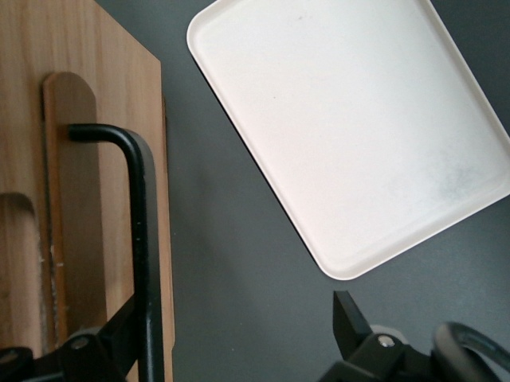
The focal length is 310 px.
Depth reading at the long black bar handle at (142,239)? Roughly is fine.
=> 12 cm
In the left-right direction, how far is the long black bar handle at (142,239) from the fingers? Roughly is fine.
=> 4 cm to the left
What does the arm have to do, in the gripper's frame, to bring its fingertips to the pale tray at (350,119)? Roughly is fine.
=> 12 cm to the right; 11 cm up; 24 cm forward
Looking through the gripper camera, what's the vertical distance between the gripper's aim line and the long black bar handle at (142,239)? Roughly is fine.
=> 4 cm up
